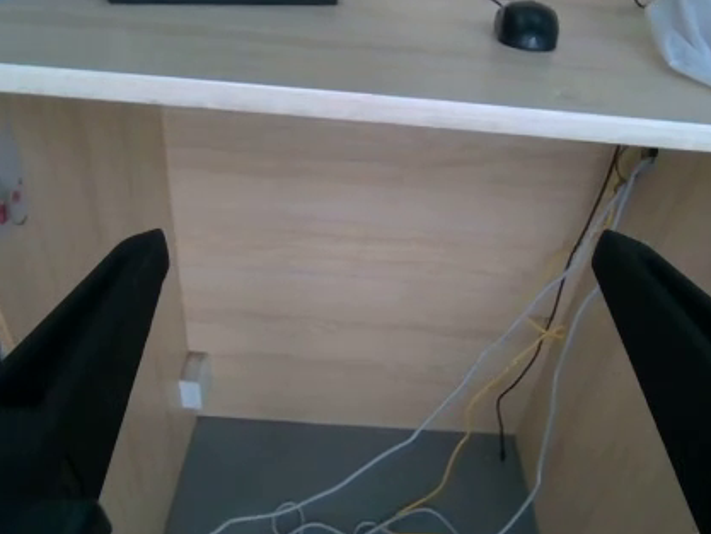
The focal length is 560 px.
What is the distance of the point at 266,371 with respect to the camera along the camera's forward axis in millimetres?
1126

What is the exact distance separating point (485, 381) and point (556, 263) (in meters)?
0.307

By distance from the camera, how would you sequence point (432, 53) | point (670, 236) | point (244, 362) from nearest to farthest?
point (432, 53), point (670, 236), point (244, 362)

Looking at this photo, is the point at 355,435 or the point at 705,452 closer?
the point at 705,452

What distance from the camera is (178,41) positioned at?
1.330ft

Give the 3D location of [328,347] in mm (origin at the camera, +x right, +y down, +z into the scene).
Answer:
(-52, 159, 1086)

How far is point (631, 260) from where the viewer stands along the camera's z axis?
0.393 ft

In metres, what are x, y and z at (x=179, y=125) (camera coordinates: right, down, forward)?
(-0.260, -0.211, 0.806)

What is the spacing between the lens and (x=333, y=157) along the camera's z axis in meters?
0.842

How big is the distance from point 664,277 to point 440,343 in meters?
0.982

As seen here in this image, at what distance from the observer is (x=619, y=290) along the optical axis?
12.3 cm

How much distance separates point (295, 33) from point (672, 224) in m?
0.579

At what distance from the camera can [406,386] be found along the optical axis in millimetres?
1151

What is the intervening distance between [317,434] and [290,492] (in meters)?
0.136

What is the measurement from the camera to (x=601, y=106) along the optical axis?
0.362 metres

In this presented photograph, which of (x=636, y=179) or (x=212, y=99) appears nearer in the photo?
(x=212, y=99)

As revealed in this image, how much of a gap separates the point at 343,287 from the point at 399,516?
18.92 inches

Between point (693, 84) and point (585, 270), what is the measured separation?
573 millimetres

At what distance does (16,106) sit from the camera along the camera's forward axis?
0.452 m

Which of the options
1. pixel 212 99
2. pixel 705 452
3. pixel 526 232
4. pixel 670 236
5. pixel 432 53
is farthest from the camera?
pixel 526 232

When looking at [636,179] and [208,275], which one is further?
[208,275]

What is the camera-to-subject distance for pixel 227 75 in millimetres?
351

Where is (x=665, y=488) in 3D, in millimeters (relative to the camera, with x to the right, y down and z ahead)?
(420, 300, 736)
